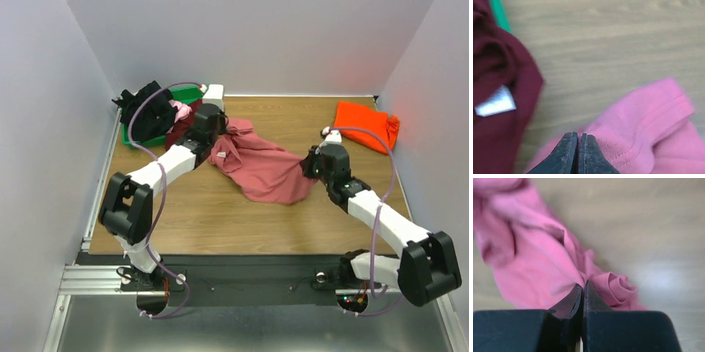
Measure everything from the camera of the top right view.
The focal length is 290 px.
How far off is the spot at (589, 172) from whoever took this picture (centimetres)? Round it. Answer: About 9 centimetres.
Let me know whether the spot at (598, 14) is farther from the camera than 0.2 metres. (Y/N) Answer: Y
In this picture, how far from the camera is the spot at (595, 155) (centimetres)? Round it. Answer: 11 centimetres from the camera.
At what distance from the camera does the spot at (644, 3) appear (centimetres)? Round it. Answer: Approximately 43 centimetres.
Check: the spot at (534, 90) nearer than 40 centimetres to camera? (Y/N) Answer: Y
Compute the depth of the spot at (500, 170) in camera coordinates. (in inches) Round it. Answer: It's about 11 inches away.
